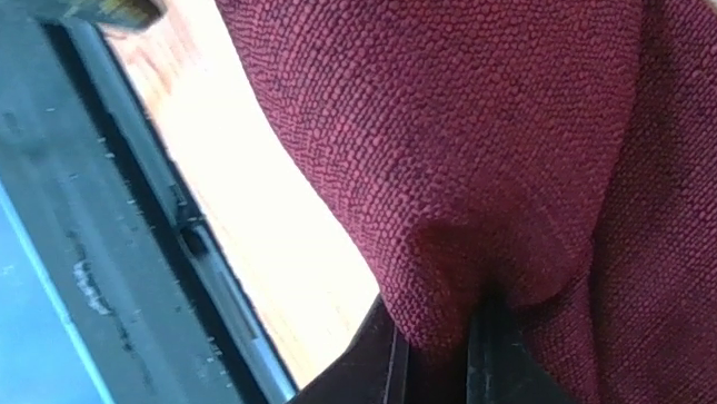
The gap between the jaw tips and the cloth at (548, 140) is about 5.1 centimetres.
